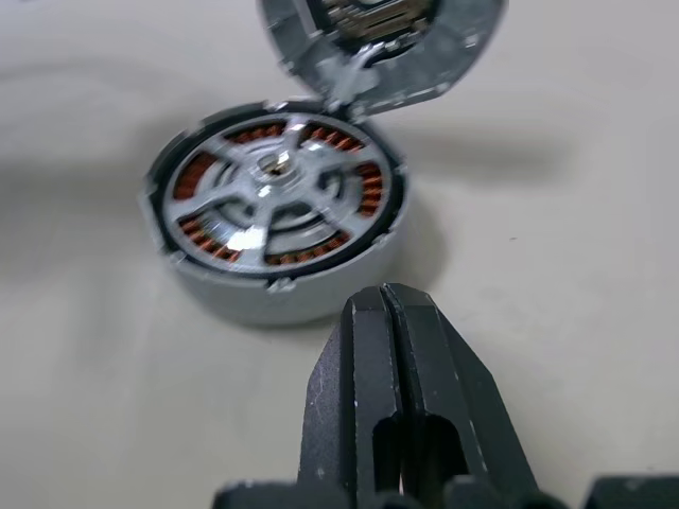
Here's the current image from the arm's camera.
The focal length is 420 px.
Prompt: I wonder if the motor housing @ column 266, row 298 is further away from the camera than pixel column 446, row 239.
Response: Nope.

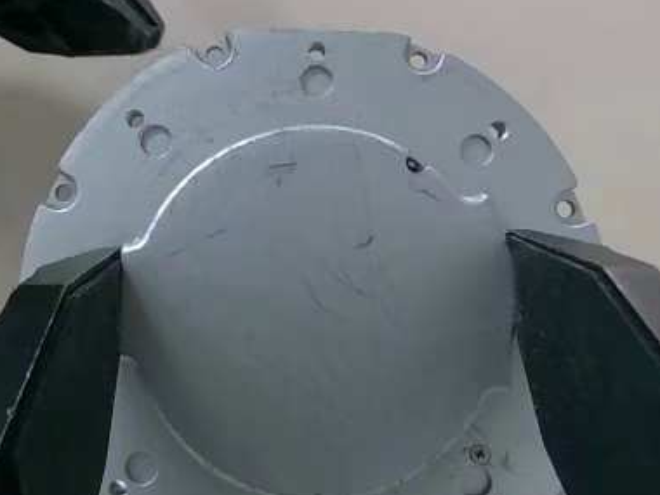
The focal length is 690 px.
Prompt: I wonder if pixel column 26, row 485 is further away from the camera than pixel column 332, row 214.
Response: Nope.

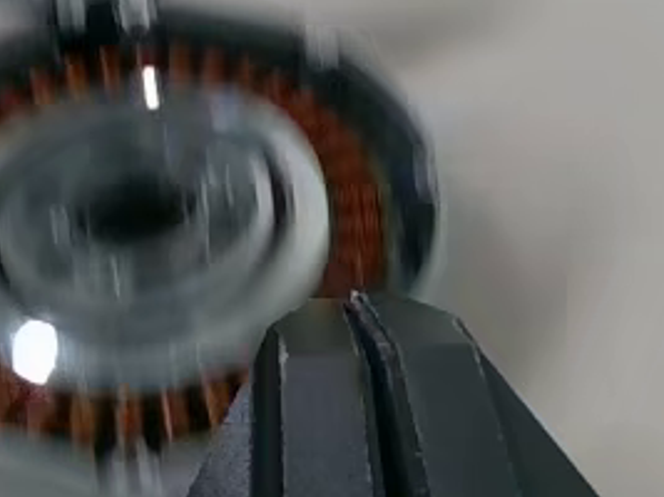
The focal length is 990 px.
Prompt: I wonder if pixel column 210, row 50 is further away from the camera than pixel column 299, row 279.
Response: Yep.

